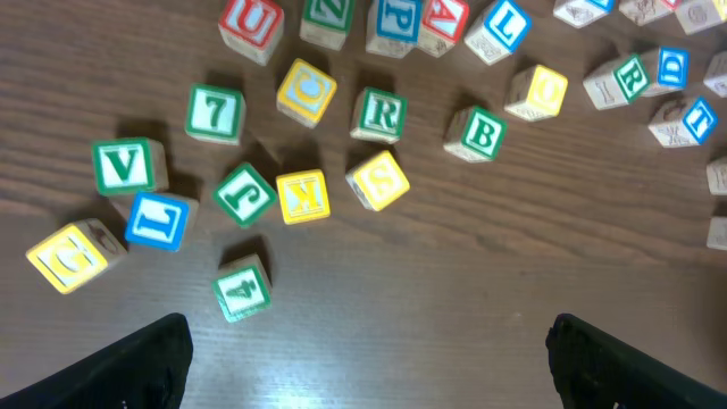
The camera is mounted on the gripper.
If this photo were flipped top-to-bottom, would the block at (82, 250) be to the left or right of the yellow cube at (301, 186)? left
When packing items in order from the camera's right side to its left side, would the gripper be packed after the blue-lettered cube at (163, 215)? no
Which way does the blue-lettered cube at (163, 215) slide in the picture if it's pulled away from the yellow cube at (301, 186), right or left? left
